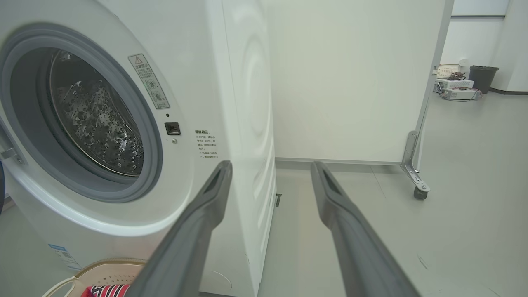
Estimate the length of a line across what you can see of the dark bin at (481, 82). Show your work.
Physical size ≈ 26.5 cm
Edges: (480, 91), (484, 66)
Size in the image = sqrt((484 - 480)^2 + (91 - 66)^2) = 25 px
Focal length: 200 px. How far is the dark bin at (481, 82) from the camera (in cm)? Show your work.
Depth = focal length * physical size / size in the image = 200 * 26.5 / 25 = 212.0 cm
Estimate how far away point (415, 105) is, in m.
0.781
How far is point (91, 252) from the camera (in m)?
0.483
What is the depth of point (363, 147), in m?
0.904
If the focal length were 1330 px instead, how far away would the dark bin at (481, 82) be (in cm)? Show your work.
Depth = focal length * physical size / size in the image = 1330 * 26.5 / 25 = 1409.8 cm
